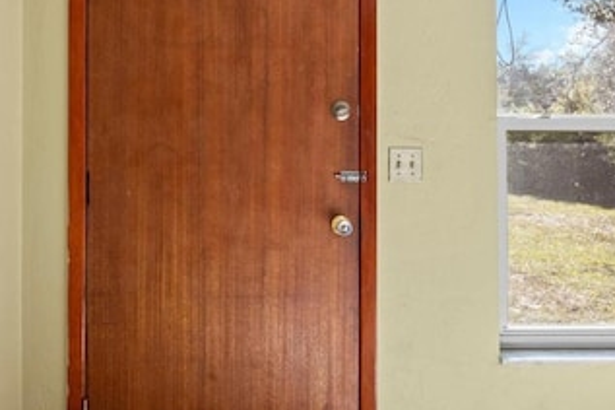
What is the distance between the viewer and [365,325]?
7.60 feet

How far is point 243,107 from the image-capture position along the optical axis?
7.25ft

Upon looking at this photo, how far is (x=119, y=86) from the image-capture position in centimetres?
216

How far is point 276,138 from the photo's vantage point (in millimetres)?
2232

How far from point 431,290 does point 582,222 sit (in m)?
0.56

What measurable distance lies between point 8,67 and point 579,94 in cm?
177

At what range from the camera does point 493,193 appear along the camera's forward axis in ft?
7.79

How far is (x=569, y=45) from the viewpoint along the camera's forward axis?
2.46 m

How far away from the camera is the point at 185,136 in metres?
2.19

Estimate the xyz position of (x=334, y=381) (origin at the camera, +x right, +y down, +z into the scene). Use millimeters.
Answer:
(76, 536, 2321)

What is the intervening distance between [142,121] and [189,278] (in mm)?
495

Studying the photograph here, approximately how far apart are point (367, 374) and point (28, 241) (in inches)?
43.6

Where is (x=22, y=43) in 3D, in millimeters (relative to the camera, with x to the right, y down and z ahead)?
(-861, -486, 2132)

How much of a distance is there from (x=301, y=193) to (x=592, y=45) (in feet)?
3.47

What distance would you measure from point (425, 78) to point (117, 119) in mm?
952

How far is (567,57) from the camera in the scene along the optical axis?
246cm

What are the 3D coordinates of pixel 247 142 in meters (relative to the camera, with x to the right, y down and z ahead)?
(-0.18, -0.19, 2.22)

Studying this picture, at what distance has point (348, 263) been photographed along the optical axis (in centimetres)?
230
